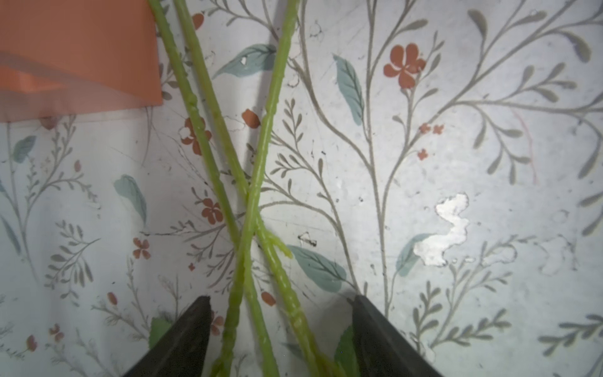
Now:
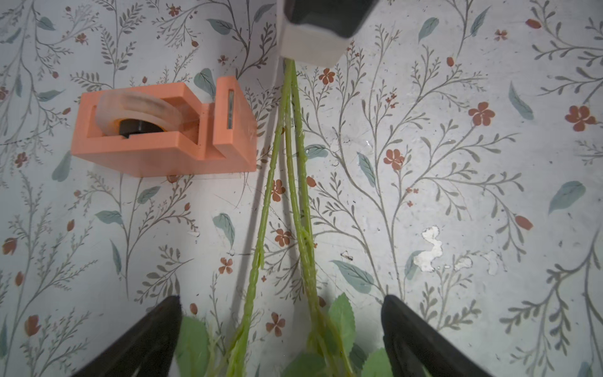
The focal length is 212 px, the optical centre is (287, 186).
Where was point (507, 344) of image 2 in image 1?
[540, 369]
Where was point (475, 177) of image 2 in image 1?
[569, 95]
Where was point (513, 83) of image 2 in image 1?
out of view
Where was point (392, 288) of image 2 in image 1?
[373, 287]
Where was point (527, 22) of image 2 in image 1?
out of view
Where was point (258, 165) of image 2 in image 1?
[166, 93]
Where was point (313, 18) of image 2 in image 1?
moved
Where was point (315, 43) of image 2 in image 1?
moved
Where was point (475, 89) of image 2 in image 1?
out of view
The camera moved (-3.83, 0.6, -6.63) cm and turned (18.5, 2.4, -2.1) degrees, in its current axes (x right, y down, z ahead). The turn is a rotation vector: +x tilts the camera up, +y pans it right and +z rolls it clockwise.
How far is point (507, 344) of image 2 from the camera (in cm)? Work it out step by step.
Match in image 1: (540, 369)
Lens distortion: small, but non-square pixels can throw off triangulation
Depth ~ 12.9 cm
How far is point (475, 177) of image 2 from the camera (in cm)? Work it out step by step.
Match in image 1: (569, 95)
Lens distortion: small
Corrected for the turn = (569, 95) rotated by (-18.5, -2.4, 2.1) degrees = (530, 180)
Parallax in x = 530 - 475 = 55 px
Pixels from centre = 530 - 287 = 243 px
Depth = (focal length * move right - pixels from centre * move ahead) / parallax = (212 * (-3.83) - 243 * (-6.63)) / 55 = (-811.96 - (-1611.09)) / 55 = 799.13 / 55 = 14.5 cm
